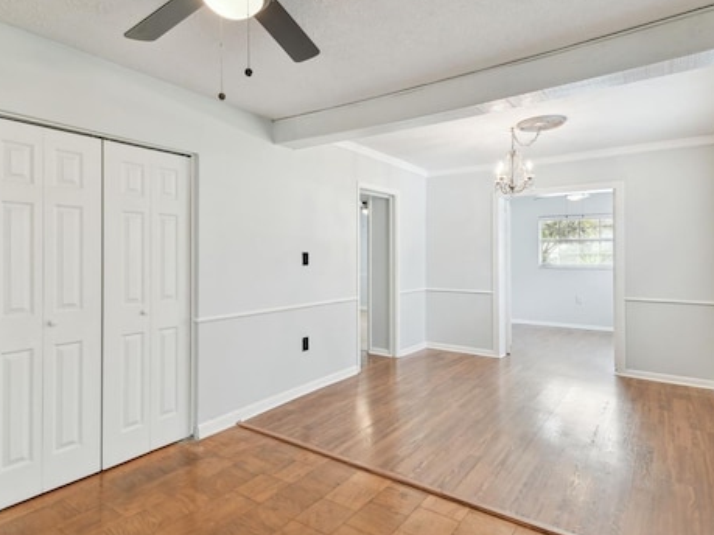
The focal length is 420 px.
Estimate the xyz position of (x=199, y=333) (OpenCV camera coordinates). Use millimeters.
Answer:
(-1160, 479, 3133)

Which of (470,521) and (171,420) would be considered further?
(171,420)

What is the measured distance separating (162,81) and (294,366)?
102 inches

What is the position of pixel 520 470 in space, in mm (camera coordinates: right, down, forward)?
(1003, 1243, 2706)

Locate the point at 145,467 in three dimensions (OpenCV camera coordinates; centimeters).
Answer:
(-135, 126, 274)

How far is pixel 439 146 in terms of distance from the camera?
465 cm

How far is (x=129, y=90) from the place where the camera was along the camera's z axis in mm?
2640

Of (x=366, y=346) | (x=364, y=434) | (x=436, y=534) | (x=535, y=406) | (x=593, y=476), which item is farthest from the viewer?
(x=366, y=346)

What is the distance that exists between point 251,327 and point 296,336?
0.58 meters

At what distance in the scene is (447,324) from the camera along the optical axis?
592 centimetres

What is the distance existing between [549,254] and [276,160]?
609 cm

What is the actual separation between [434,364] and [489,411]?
1.51 metres

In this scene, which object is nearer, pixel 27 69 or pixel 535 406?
pixel 27 69

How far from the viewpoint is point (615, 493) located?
2.45 metres

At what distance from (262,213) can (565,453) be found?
2864 millimetres

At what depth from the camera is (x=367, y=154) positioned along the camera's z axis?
4823mm

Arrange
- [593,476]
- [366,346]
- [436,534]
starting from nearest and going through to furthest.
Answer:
[436,534]
[593,476]
[366,346]

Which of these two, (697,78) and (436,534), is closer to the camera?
(436,534)

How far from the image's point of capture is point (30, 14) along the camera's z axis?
6.57 feet

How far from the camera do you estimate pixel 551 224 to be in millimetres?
7924

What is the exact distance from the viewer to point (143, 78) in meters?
2.70

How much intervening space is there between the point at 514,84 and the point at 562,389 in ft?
10.1

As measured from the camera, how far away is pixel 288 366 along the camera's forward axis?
3928 mm
